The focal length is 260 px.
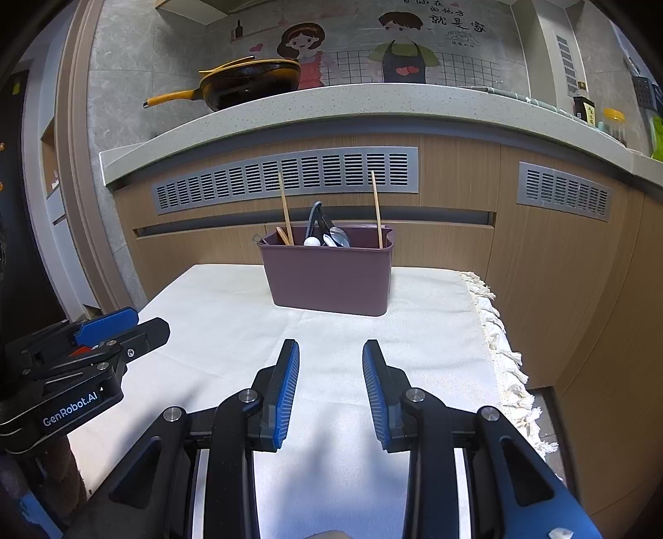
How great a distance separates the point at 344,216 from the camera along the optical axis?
0.458 metres

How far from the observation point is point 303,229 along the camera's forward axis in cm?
40.4

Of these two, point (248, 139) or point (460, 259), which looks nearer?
point (248, 139)

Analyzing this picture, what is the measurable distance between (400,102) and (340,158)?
14.2cm

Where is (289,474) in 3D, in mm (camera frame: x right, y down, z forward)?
(-35, 169, 174)

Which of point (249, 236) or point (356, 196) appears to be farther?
point (249, 236)

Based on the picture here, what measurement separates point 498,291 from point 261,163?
537 mm

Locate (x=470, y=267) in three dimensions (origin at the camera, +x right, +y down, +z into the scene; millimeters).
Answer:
(274, -27, 445)

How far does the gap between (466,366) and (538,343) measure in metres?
0.465

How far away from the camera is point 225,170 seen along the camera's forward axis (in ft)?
1.448

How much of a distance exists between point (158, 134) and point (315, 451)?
39.73 inches

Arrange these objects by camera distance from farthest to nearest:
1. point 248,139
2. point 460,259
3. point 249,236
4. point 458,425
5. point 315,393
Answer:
point 249,236, point 460,259, point 248,139, point 315,393, point 458,425

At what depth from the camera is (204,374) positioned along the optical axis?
11.06 inches

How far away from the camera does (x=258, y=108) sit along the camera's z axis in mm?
351

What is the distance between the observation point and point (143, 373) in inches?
10.83

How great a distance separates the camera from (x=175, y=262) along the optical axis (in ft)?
1.939

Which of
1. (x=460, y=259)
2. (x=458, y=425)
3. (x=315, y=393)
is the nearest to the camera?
(x=458, y=425)

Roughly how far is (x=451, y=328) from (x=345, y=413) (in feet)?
0.597

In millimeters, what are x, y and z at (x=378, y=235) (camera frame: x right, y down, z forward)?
(71, -66, 362)

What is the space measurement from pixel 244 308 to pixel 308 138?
30.8 cm

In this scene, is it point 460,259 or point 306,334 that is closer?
point 306,334

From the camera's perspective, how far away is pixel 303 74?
0.757 metres

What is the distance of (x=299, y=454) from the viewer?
19.3 centimetres
